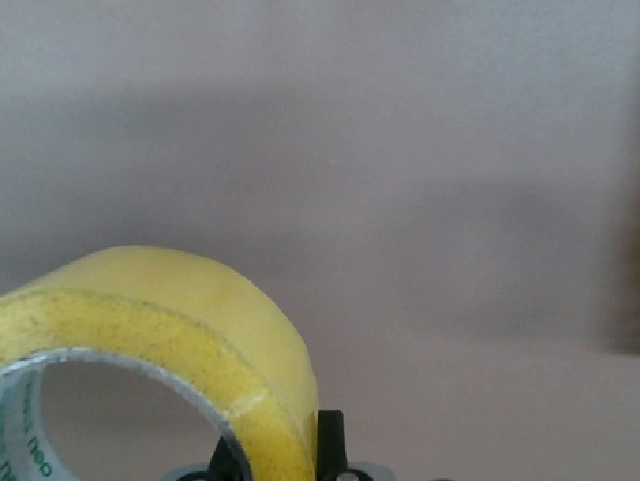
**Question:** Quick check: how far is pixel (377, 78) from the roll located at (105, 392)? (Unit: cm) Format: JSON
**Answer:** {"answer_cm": 33.6}

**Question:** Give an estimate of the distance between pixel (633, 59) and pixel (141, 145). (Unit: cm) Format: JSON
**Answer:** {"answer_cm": 33.7}

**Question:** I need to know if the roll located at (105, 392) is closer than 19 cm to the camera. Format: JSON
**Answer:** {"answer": false}

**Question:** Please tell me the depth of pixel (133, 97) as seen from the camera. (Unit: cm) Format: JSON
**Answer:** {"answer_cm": 37.1}

